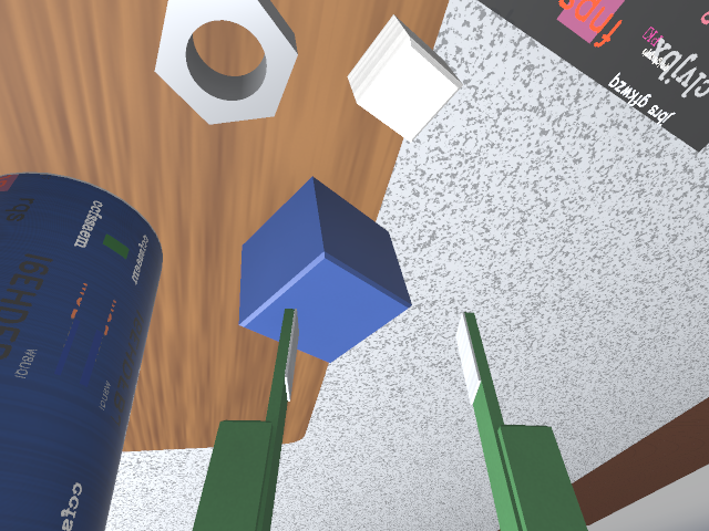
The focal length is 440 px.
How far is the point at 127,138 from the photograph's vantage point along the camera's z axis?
14.2cm

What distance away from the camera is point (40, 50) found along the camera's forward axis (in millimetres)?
121

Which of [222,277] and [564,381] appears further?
[564,381]

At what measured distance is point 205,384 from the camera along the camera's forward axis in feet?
0.811

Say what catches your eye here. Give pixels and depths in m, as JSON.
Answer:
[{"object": "nut", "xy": [214, 85], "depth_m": 0.125}, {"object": "block", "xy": [320, 273], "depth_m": 0.137}, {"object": "can", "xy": [68, 345], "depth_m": 0.109}]

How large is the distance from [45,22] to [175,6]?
0.136ft

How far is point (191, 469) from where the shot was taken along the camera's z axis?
1.056 feet

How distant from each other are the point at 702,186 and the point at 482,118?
119mm

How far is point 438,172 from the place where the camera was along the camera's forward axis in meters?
0.170

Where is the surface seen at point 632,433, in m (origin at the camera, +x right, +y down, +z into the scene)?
(0.258, 0.156, 0.411)

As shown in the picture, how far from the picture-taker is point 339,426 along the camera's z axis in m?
0.310

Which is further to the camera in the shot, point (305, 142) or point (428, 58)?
point (305, 142)

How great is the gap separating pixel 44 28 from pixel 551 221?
19.4 centimetres

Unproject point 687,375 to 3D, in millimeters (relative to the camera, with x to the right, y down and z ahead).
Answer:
(256, 85, 339)

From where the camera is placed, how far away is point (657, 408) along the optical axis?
0.378 metres

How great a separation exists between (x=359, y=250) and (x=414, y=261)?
58 millimetres

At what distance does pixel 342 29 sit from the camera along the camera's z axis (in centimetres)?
12.9

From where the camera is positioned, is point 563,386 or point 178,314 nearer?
point 178,314
